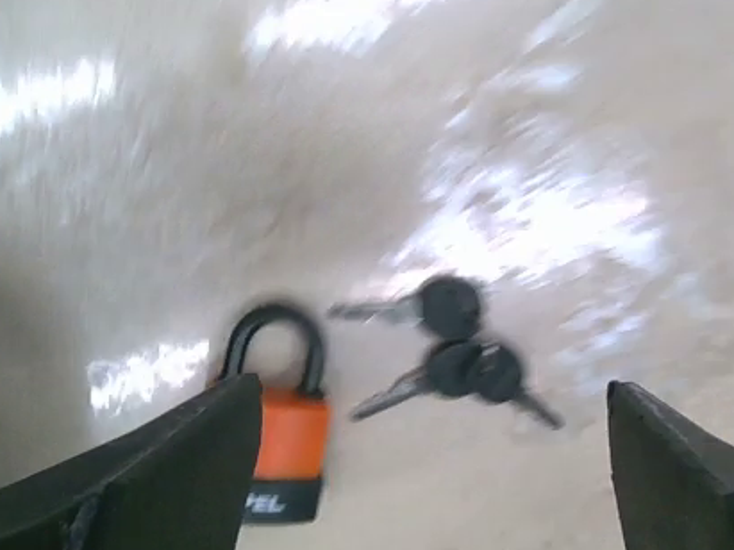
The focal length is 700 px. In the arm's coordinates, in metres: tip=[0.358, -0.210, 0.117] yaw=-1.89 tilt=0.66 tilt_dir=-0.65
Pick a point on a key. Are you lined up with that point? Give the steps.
Key: pixel (445, 308)
Spot straight below the gripper: (371, 287)
Gap right in the picture ≈ 0.025 m
Gap up in the picture ≈ -0.008 m
Picture right, in the arm's axes = (cos(yaw), sin(yaw)) = (cos(-1.89), sin(-1.89)) = (-0.314, -0.949)
Picture up, in the arm's axes = (-sin(yaw), cos(yaw)) = (0.949, -0.314)
Move = gap right × picture right + gap up × picture up = 0.025 × (-0.314, -0.949) + (-0.008) × (0.949, -0.314) = (-0.015, -0.021) m
Target = tip + move = (0.358, -0.210) + (-0.015, -0.021) = (0.343, -0.231) m
Distance to move = √((-0.015)² + (-0.021)²) = 0.026 m
Lined up (within 0.02 m)? 0.026 ≥ 0.02, so no
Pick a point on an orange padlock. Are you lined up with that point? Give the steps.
Orange padlock: pixel (293, 415)
Spot straight below the gripper: (371, 287)
Gap right in the picture ≈ -0.029 m
Gap up in the picture ≈ -0.037 m
Picture right, in the arm's axes = (cos(yaw), sin(yaw)) = (cos(-1.89), sin(-1.89)) = (-0.314, -0.949)
Picture up, in the arm's axes = (-sin(yaw), cos(yaw)) = (0.949, -0.314)
Move = gap right × picture right + gap up × picture up = -0.029 × (-0.314, -0.949) + (-0.037) × (0.949, -0.314) = (-0.026, 0.039) m
Target = tip + move = (0.358, -0.210) + (-0.026, 0.039) = (0.332, -0.171) m
Distance to move = √((-0.026)² + 0.039²) = 0.047 m
Lined up (within 0.02 m)? 0.047 ≥ 0.02, so no
